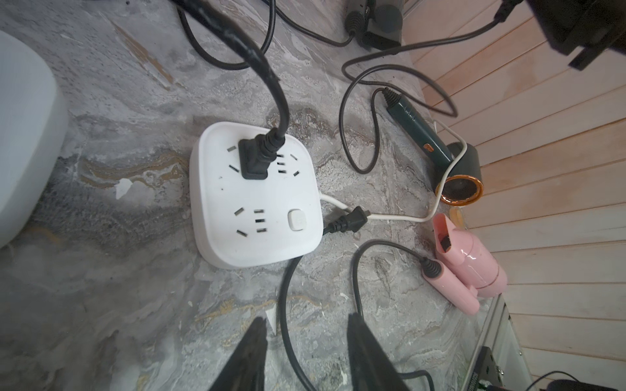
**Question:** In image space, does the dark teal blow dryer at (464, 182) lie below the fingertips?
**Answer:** No.

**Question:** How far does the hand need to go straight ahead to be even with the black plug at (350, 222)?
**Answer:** Roughly 12.9 cm ahead of the tips.

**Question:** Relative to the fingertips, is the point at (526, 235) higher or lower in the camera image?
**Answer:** In the camera image, the point at (526, 235) appears higher than the fingertips.

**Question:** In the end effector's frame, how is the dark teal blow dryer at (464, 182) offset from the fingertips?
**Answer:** Shift 28.7 cm right, 6.6 cm down and 30.8 cm forward.

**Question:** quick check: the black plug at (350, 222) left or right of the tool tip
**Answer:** Right, I think.

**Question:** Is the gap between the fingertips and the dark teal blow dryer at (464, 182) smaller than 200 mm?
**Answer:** No

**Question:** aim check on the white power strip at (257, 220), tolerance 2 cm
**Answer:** No

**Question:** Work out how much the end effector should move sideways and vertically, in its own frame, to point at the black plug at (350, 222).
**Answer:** Aligning the claw with the black plug at (350, 222) in the gripper frame takes 4.5 cm right and 3.3 cm down.

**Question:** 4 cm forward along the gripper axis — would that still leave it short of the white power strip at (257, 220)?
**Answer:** Yes

